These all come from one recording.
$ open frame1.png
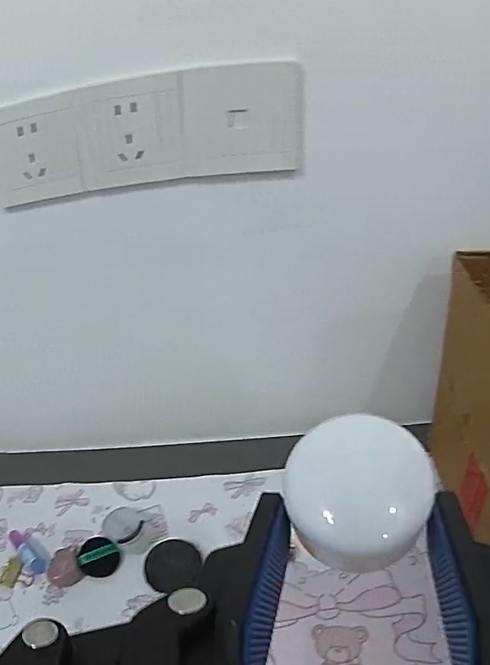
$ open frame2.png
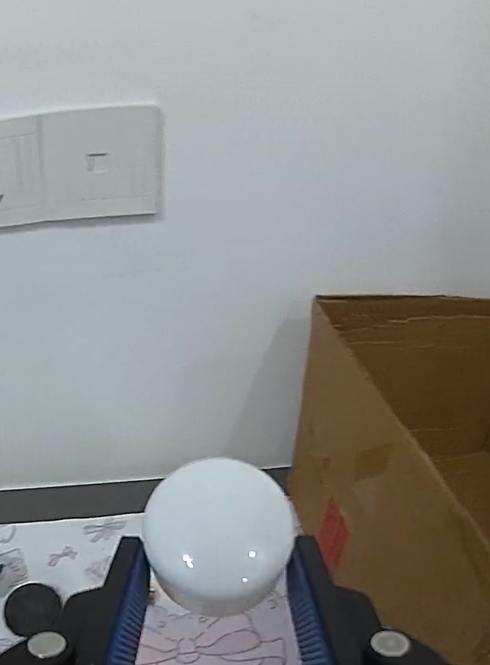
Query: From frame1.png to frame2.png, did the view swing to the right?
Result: yes
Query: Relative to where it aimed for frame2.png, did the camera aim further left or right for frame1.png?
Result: left
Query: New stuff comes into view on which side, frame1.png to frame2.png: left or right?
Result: right
